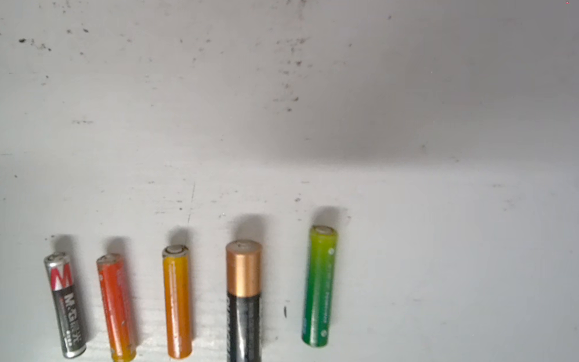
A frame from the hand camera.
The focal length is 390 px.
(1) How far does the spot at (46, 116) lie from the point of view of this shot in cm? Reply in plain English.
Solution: Approximately 14 cm.
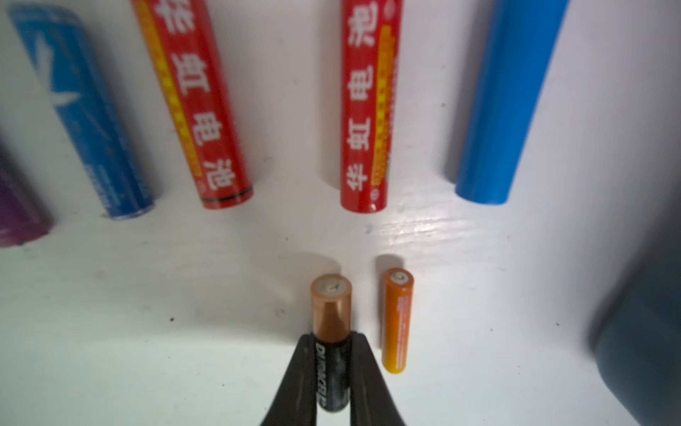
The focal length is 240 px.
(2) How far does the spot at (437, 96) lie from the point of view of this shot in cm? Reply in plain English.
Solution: Approximately 6 cm.
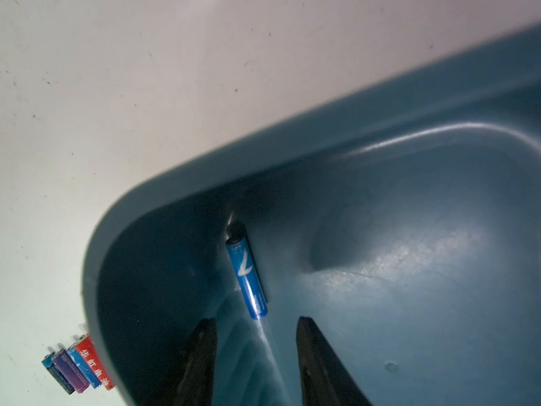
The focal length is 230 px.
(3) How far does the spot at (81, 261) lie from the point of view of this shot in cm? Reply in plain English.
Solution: Approximately 16 cm.
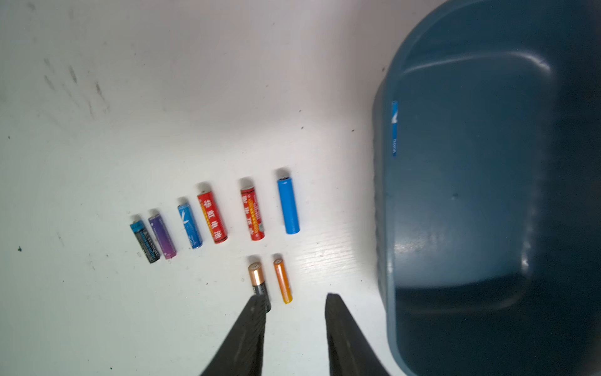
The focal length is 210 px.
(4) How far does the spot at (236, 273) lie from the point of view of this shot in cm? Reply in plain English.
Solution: Approximately 22 cm.
